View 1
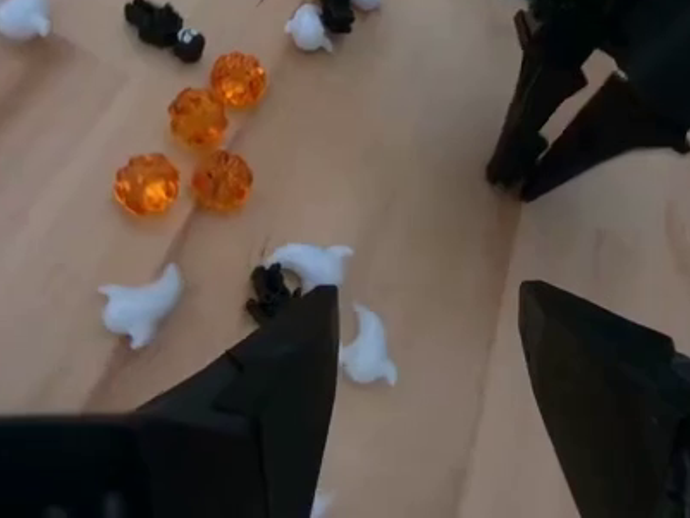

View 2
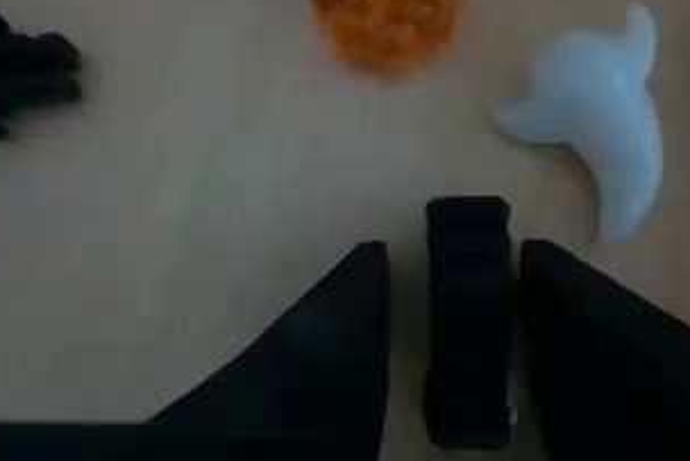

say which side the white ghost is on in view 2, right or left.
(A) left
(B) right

B

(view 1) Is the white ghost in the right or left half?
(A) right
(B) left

B

